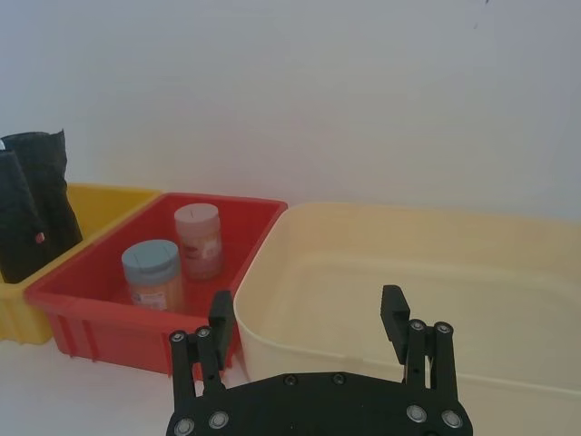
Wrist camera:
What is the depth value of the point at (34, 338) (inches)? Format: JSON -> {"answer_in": 13.1}
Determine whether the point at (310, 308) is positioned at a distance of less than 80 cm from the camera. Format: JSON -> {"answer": true}
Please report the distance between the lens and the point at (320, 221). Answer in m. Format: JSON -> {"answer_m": 0.454}
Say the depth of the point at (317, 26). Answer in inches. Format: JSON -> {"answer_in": 17.6}
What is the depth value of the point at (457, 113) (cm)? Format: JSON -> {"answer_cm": 45.3}
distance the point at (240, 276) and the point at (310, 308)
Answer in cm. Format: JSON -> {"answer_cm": 10.8}
